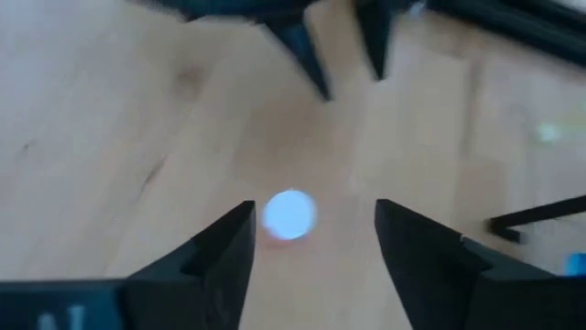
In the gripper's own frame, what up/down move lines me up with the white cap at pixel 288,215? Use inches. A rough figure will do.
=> The gripper should go 1 in down.
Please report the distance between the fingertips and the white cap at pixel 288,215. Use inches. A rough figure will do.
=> Close to 2 in.
